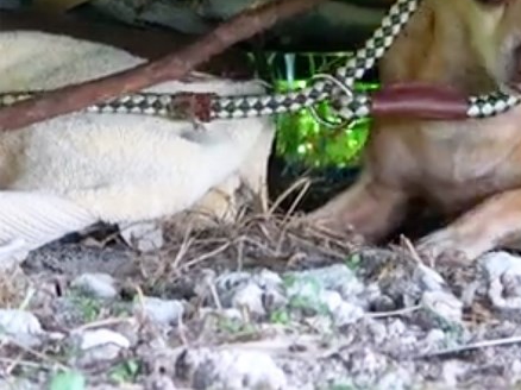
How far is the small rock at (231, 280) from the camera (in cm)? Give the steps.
Edges: (214, 283), (251, 277)
True span ≈ 2.2 cm
Span in pixels = √((251 − 214)² + (283 − 277)²) = 37 px
Focal length ≈ 3110 px
Depth = focal length × true span ÷ span in pixels = 3110 × 2.2 ÷ 37 = 184.9 cm
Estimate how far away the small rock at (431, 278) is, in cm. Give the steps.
Edges: (420, 263), (438, 290)
True span ≈ 1.9 cm
Span in pixels = √((438 − 420)² + (290 − 263)²) = 32 px
Depth = focal length × true span ÷ span in pixels = 3110 × 1.9 ÷ 32 = 184.7 cm
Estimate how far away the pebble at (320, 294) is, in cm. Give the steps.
Edges: (285, 294), (364, 294)
True span ≈ 4.7 cm
Span in pixels = 364 − 285 = 79 px
Depth = focal length × true span ÷ span in pixels = 3110 × 4.7 ÷ 79 = 185.0 cm
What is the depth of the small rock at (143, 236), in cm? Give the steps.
Edges: (119, 234), (163, 234)
True span ≈ 2.8 cm
Span in pixels = 163 − 119 = 44 px
Depth = focal length × true span ÷ span in pixels = 3110 × 2.8 ÷ 44 = 197.9 cm
